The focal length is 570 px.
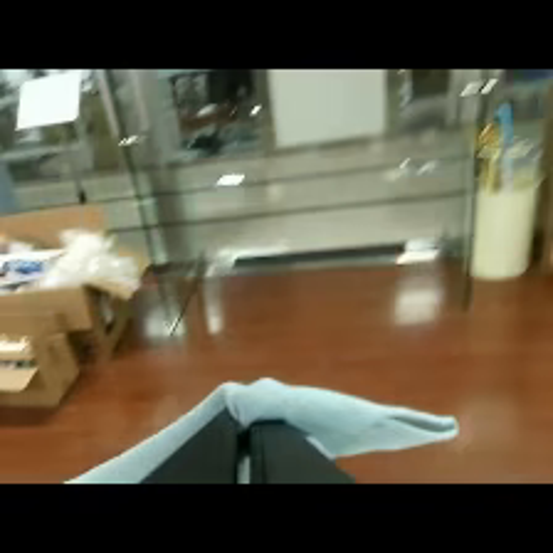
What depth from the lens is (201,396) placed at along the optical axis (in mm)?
1505

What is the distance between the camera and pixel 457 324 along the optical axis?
1.625 m

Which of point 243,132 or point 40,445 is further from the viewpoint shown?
point 243,132

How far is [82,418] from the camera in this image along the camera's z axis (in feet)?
4.911

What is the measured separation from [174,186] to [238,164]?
0.253 metres

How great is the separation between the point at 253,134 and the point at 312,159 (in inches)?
9.13

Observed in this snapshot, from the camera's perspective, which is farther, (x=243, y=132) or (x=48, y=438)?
(x=243, y=132)

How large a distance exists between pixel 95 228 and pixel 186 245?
57.4 cm

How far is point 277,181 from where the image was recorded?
83.02 inches

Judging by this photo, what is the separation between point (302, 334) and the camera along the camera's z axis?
169.2cm

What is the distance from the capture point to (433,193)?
2.023m

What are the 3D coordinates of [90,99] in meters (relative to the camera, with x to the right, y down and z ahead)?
(-0.511, -0.711, 1.938)

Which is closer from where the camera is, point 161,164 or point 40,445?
point 40,445

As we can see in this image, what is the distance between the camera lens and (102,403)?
5.047ft

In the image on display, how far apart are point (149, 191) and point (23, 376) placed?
88.2 cm

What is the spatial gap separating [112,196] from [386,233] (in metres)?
1.036

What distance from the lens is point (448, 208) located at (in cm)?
203.1

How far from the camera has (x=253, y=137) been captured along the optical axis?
203.1 cm

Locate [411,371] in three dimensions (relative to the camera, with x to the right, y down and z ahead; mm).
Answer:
(444, 165, 1468)

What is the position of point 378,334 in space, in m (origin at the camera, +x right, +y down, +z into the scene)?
(0.403, 0.077, 1.635)

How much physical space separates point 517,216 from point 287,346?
80.8 cm
